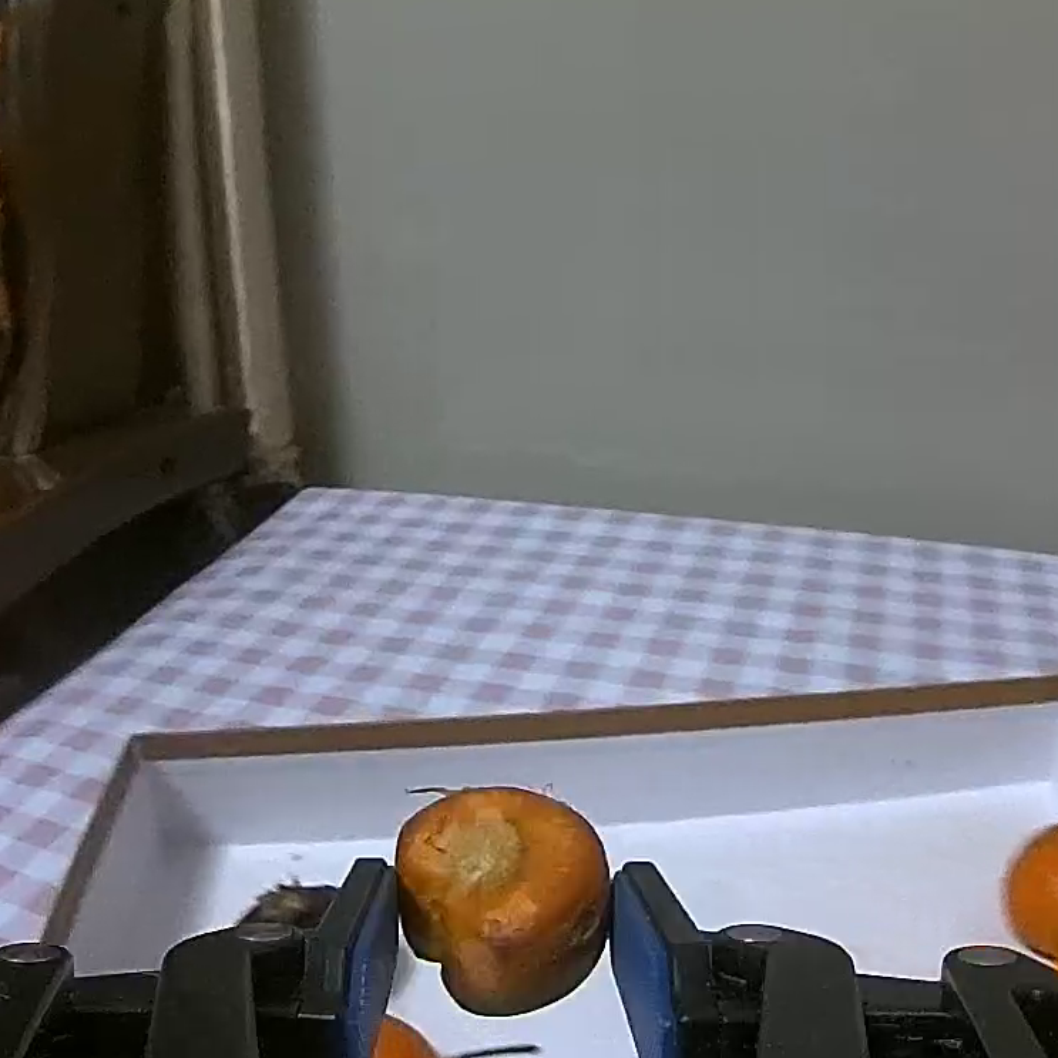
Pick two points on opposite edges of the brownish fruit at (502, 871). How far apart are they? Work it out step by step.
Real span ≈ 3.3 cm
Endpoints: (502, 788), (502, 1014)
Span in pixels = 1014 - 788 = 226 px
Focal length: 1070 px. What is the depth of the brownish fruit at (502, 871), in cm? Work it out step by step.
Depth = focal length × real span / span in pixels = 1070 × 3.3 / 226 = 15.6 cm
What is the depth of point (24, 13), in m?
0.508
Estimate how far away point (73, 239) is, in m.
0.576
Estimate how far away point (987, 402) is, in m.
0.568
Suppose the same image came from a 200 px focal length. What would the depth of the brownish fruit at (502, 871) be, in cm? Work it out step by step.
Depth = focal length × real span / span in pixels = 200 × 3.3 / 226 = 2.9 cm
